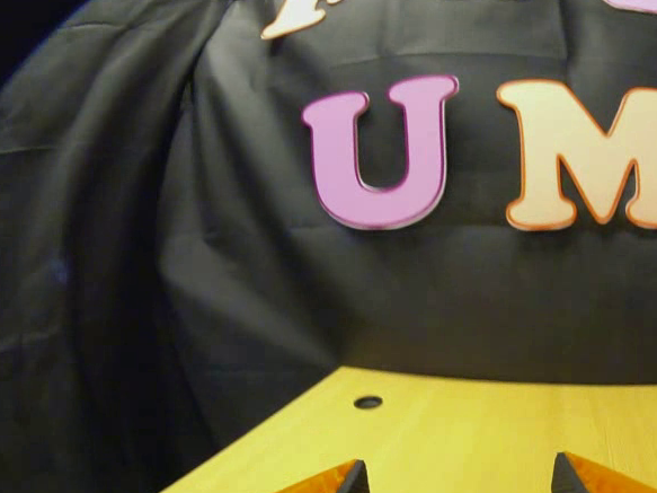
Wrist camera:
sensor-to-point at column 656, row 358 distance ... 35.8 cm
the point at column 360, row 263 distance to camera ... 60.3 cm
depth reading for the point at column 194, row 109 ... 80.2 cm
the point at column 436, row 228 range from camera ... 52.6 cm
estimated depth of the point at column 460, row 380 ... 56.3 cm
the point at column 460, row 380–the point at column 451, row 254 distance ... 26.4 cm
